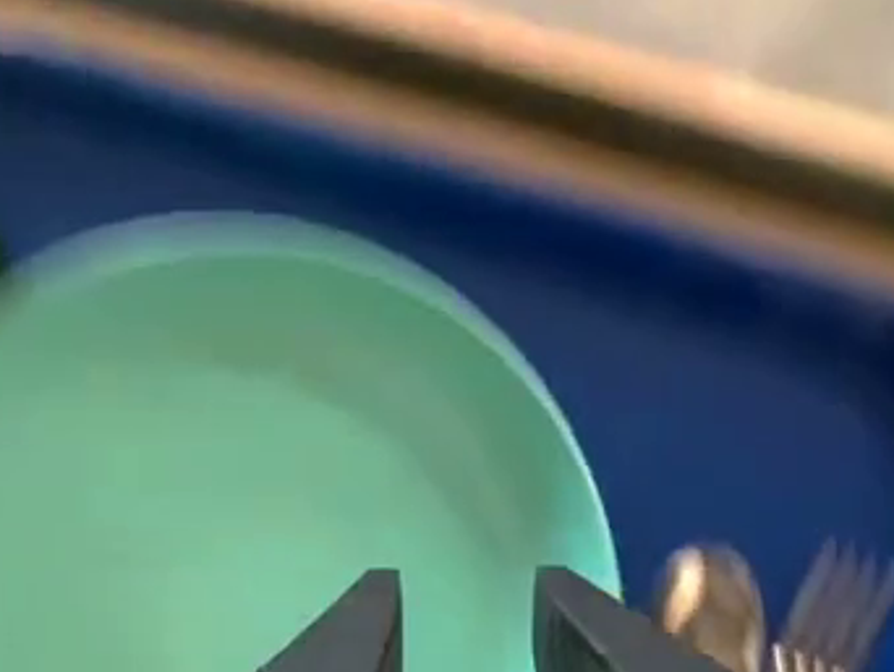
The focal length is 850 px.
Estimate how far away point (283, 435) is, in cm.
30.0
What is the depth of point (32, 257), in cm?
33.1
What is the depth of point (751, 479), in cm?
29.7
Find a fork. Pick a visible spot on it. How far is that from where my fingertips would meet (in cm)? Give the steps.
Where the fingertips would meet: at (472, 602), depth ≈ 10.9 cm
Fork: at (845, 594), depth ≈ 28.7 cm
Forward = object depth - fingertip depth = 28.7 - 10.9 = 17.8 cm
Right of the fingertips ≈ 14.5 cm
Down from the fingertips ≈ 2.8 cm
Distance = √(forward² + right² + down²) = √(17.8² + 14.5² + 2.8²) = 23.1 cm
